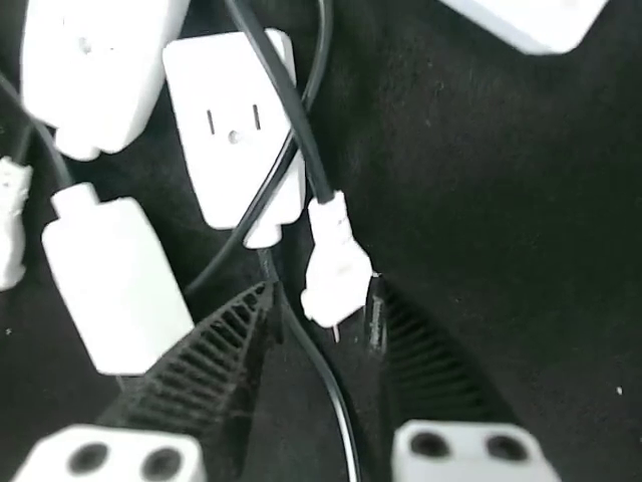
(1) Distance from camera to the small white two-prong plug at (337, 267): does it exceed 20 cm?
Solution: nope
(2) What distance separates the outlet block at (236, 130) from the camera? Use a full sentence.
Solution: The distance from the camera to the outlet block at (236, 130) comes out to 11.5 cm.
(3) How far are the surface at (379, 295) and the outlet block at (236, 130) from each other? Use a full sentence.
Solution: The surface at (379, 295) and the outlet block at (236, 130) are 5.6 cm apart.
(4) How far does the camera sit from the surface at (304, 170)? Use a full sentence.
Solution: The surface at (304, 170) appears at a camera distance of 12.4 cm.
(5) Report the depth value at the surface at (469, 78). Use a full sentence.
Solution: The depth of the surface at (469, 78) is 12.5 cm.
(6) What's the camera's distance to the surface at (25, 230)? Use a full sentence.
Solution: Judging by eye, the surface at (25, 230) is 14.9 cm from the camera.
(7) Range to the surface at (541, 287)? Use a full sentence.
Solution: The surface at (541, 287) appears at a camera distance of 14.5 cm.
